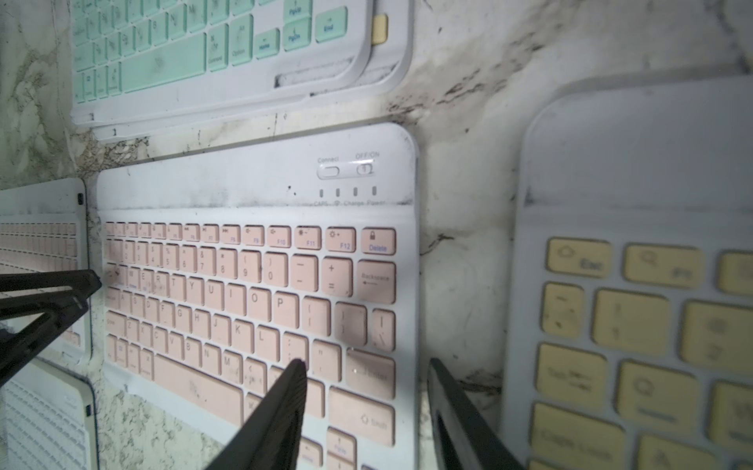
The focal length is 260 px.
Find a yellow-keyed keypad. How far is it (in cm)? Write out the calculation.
Pixel: (657, 394)
Opposite edges: (652, 428), (664, 368)
Apparent size = √((664 − 652)² + (428 − 368)²) = 61 px
True size ≈ 1.5 cm
Distance from the camera = focal length × true size ÷ apparent size = 260 × 1.5 ÷ 61 = 6.4 cm
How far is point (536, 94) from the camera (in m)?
0.080
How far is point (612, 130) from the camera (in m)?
0.073
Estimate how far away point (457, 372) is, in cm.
9.3
